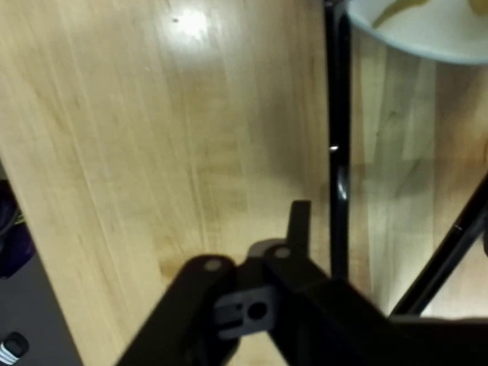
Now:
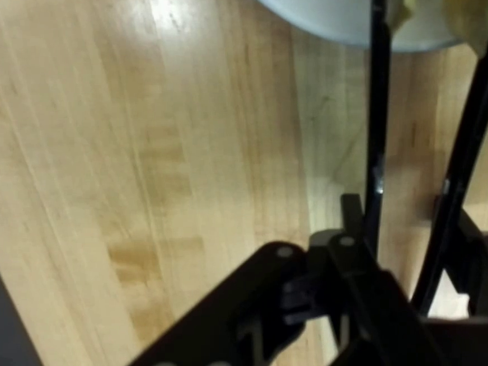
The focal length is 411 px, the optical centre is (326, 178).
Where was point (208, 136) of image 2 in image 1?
[267, 151]
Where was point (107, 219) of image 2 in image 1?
[161, 233]
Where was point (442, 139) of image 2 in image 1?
out of view
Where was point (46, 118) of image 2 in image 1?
[106, 133]
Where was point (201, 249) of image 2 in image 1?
hidden
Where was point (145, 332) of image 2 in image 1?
hidden
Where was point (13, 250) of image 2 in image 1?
[67, 263]
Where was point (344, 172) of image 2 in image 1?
[408, 191]
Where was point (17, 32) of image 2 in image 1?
[83, 48]
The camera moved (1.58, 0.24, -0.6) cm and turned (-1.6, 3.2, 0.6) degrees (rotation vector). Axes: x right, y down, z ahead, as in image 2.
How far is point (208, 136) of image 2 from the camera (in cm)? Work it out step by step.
In image 1: (267, 151)
Lens distortion: small
With the camera's turn undone = (267, 151) rotated by (1.6, -3.2, -0.6) degrees = (243, 140)
Shift in x = 243 − 208 = 35 px
Pixels from centre = 243 − 326 = -83 px
Depth = (focal length × move right − pixels from centre × move ahead) ÷ shift = (411 × 1.58 − (-83) × (-0.6)) ÷ 35 = (649.38 − 49.8) ÷ 35 = 599.58 ÷ 35 = 17.1 cm
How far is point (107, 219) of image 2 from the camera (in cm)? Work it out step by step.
In image 1: (161, 233)
Lens distortion: small
With the camera's turn undone = (161, 233) rotated by (1.6, -3.2, -0.6) degrees = (135, 224)
Shift in x = 135 − 107 = 28 px
Pixels from centre = 135 − 326 = -191 px
Depth = (focal length × move right − pixels from centre × move ahead) ÷ shift = (411 × 1.58 − (-191) × (-0.6)) ÷ 28 = (649.38 − 114.6) ÷ 28 = 534.78 ÷ 28 = 19.1 cm
